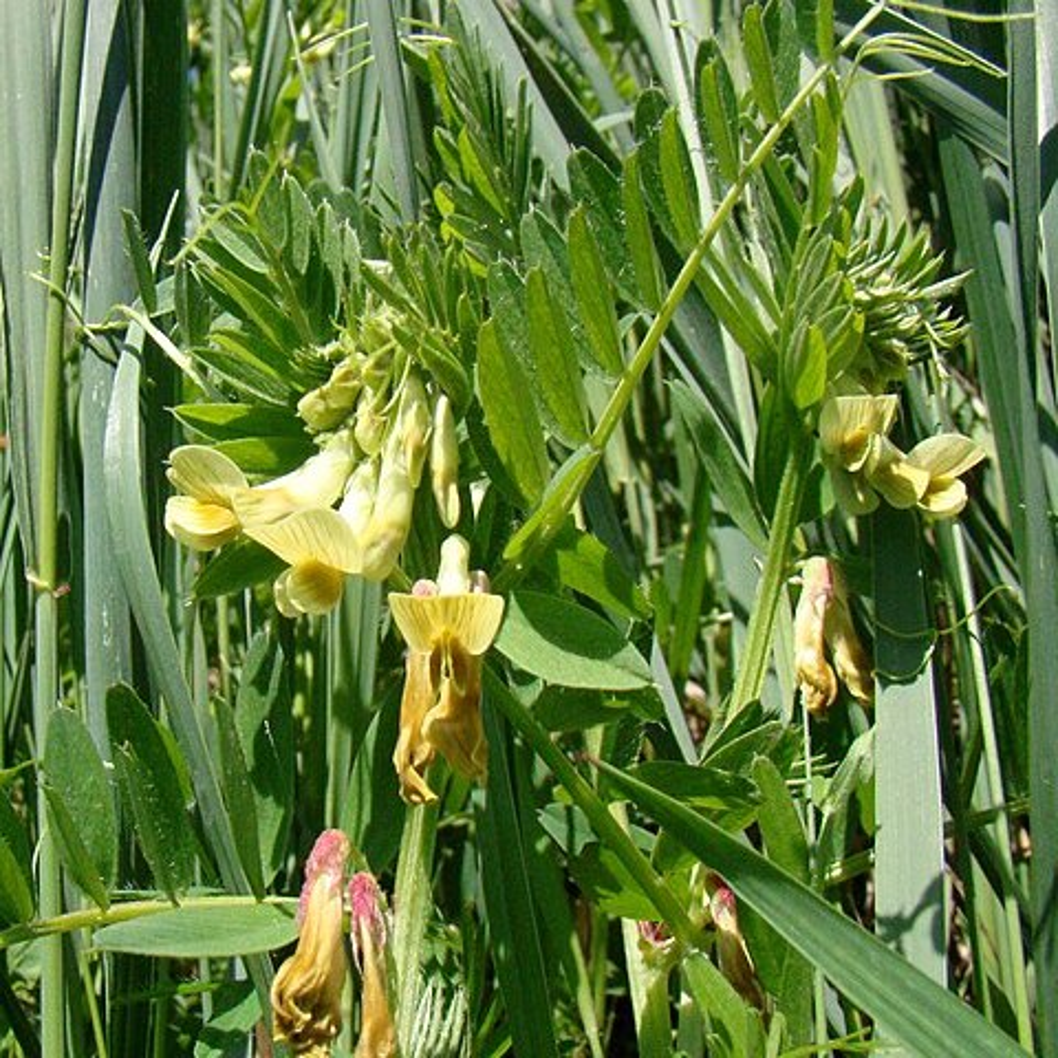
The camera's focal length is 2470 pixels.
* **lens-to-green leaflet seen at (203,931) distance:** 10 inches
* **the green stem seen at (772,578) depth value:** 11 inches
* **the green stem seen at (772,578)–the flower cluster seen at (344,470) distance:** 2 inches
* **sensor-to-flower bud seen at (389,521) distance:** 10 inches
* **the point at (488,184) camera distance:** 11 inches
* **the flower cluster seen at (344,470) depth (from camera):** 10 inches
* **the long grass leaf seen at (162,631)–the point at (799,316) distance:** 3 inches
